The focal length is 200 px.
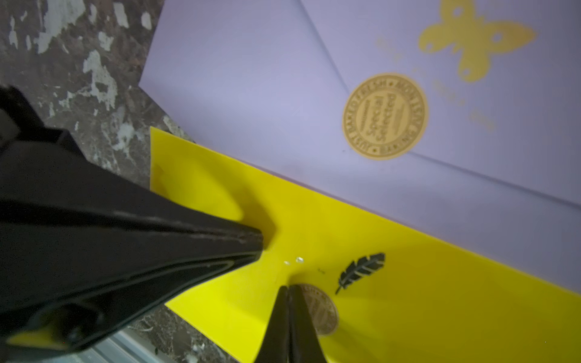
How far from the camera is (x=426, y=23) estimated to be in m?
0.061

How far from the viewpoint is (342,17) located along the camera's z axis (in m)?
0.069

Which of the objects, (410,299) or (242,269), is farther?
(242,269)

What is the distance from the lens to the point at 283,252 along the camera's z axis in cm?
9.2

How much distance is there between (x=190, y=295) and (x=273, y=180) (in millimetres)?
91

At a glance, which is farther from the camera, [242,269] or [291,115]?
[242,269]

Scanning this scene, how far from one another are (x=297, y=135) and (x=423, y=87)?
44mm

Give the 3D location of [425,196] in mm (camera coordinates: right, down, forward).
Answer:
(47, 5, 69)

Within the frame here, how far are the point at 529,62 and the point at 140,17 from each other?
0.159 meters

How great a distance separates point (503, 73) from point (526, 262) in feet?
0.174

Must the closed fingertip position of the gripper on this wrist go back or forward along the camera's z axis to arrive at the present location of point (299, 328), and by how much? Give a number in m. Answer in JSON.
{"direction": "back", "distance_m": 0.027}

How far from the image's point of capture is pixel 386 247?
7.5 centimetres

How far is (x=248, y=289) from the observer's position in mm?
104

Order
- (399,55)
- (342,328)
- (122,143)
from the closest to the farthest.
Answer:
(399,55), (342,328), (122,143)

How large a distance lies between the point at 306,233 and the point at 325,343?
47 mm

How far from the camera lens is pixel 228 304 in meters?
0.112

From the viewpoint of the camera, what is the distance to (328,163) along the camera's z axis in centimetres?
8.0

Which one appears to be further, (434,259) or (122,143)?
(122,143)

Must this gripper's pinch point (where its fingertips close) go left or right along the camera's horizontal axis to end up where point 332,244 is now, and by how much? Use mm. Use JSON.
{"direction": "right", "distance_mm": 17}

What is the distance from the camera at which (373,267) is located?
7.7 cm

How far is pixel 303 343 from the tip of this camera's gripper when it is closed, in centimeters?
3.3

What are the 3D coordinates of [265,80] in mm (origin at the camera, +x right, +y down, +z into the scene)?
(-9, -39, 83)

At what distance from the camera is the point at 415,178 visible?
0.069 metres

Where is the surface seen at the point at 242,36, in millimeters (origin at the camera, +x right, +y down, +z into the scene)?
(-19, -56, 84)

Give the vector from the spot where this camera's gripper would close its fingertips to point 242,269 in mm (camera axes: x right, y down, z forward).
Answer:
(-24, -10, 7)

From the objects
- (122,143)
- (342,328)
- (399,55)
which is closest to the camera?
(399,55)

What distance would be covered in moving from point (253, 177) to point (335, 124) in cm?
4.1
